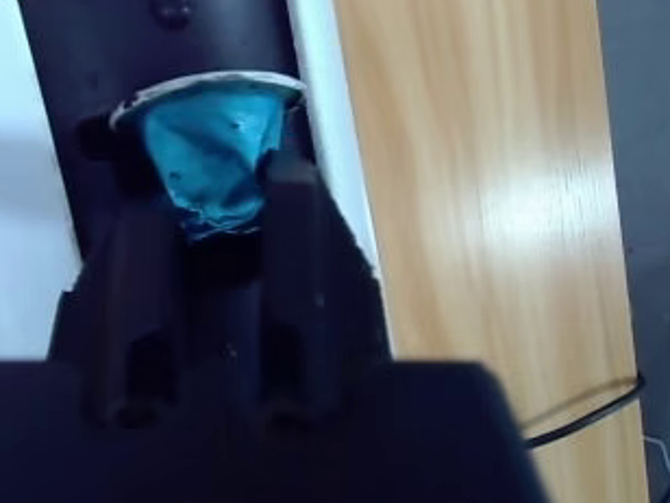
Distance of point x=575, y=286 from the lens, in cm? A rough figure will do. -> 48 cm
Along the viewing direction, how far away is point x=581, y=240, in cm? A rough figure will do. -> 48 cm
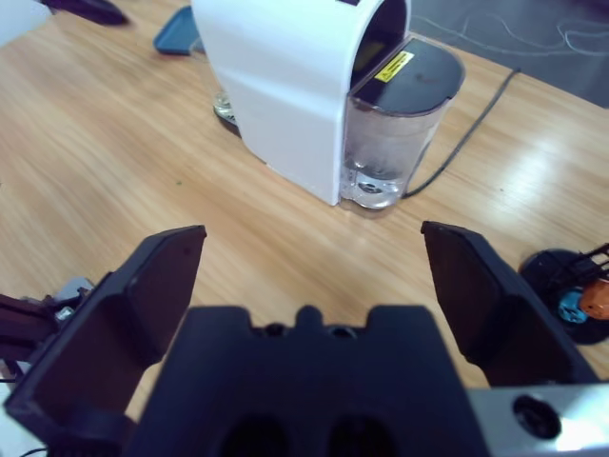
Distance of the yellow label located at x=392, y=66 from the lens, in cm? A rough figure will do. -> 25 cm
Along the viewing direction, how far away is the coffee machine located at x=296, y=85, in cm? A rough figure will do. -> 26 cm
